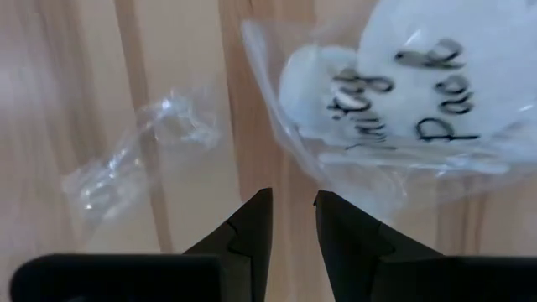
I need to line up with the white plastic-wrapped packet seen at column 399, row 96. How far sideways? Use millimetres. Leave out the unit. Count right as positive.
29
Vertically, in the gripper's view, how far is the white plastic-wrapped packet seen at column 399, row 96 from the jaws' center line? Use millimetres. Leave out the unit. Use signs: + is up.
43
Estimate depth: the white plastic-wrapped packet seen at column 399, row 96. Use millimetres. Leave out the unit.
83
